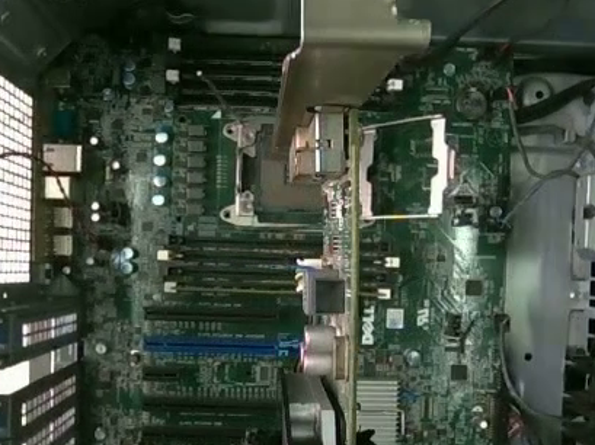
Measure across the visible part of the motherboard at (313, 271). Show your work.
Actual size ≈ 29.6 cm
Edges: (63, 271), (504, 271)
Size in pixels = 504 - 63 = 441 px
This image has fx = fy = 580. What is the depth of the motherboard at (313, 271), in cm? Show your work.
Depth = focal length × actual size / size in pixels = 580 × 29.6 / 441 = 38.9 cm
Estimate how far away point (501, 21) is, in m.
0.350
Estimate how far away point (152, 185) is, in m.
0.383
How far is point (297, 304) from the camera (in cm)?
38.4
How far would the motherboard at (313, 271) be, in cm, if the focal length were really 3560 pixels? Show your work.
Depth = focal length × actual size / size in pixels = 3560 × 29.6 / 441 = 238.9 cm
